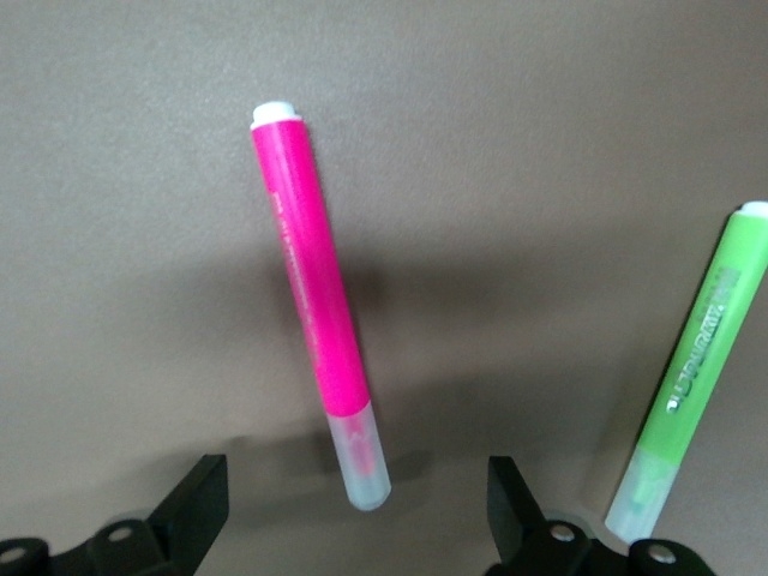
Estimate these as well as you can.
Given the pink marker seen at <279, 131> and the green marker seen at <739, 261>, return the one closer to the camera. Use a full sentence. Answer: In this photo, of the pink marker seen at <279, 131> and the green marker seen at <739, 261>, the one closer to the camera is the pink marker.
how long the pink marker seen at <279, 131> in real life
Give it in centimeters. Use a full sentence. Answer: The estimated length of the pink marker seen at <279, 131> is 13.8 centimeters.
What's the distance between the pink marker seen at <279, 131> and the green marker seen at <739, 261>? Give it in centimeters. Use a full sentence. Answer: Measured point to point, the pink marker seen at <279, 131> and the green marker seen at <739, 261> are 15.4 centimeters apart.
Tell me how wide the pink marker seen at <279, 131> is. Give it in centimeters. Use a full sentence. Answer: The width across the pink marker seen at <279, 131> works out to 1.5 centimeters.
